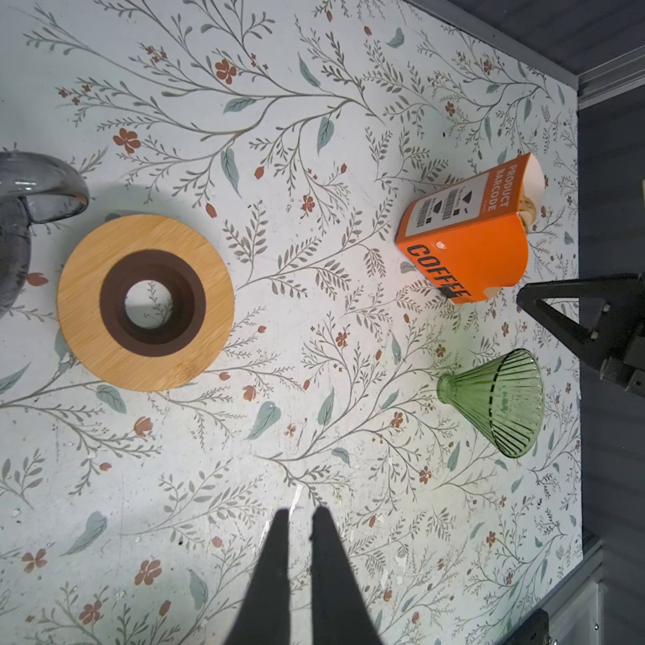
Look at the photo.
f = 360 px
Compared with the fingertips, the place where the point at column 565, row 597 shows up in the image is lower.
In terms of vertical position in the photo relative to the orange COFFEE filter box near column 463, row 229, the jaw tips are further down.
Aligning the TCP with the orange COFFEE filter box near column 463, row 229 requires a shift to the right.
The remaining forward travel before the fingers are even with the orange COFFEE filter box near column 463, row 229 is 0.24 meters.
